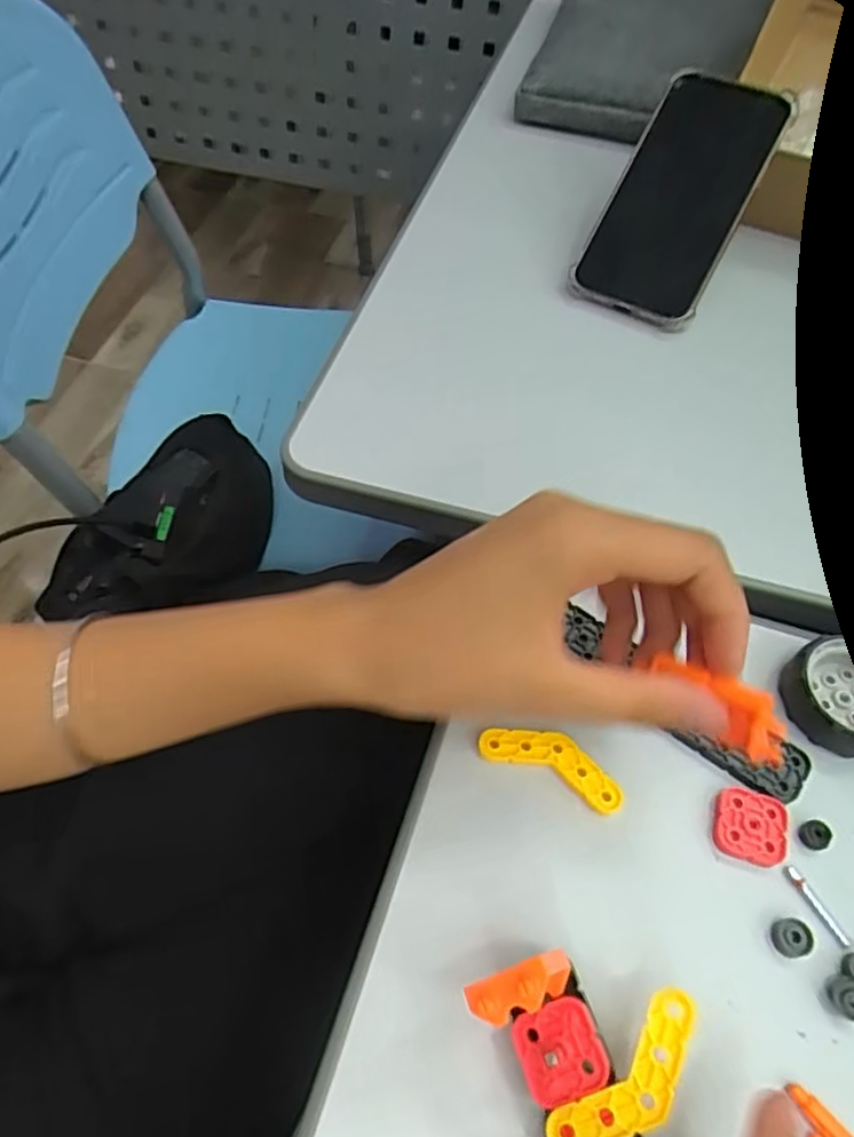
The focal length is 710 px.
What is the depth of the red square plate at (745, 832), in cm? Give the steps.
Endpoints: (750, 790), (750, 866)
Real size ≈ 2.9 cm
Apparent size = 866 - 790 = 76 px
Distance from the camera = focal length × real size / apparent size = 710 × 2.9 / 76 = 27.1 cm
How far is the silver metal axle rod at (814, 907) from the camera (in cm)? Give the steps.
Endpoints: (786, 866), (850, 950)
Real size ≈ 3.8 cm
Apparent size = √((850 - 786)² + (950 - 866)²) = 106 px
Distance from the camera = focal length × real size / apparent size = 710 × 3.8 / 106 = 25.5 cm
